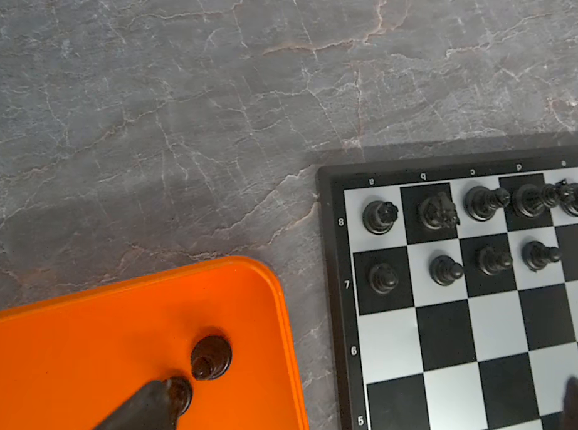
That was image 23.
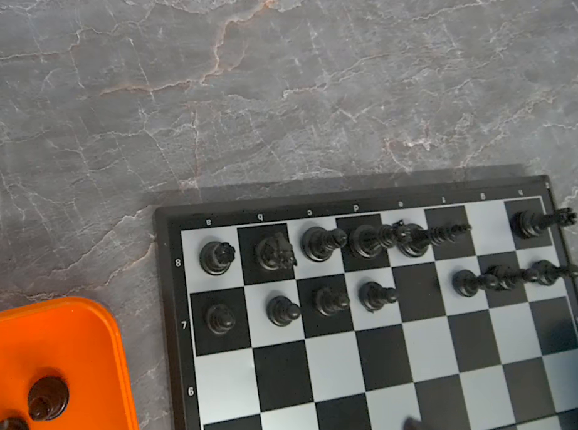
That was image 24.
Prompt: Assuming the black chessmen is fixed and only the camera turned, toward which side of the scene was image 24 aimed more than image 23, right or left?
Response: right

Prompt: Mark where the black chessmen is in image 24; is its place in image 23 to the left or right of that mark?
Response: right

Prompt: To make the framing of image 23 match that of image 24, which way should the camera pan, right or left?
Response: right

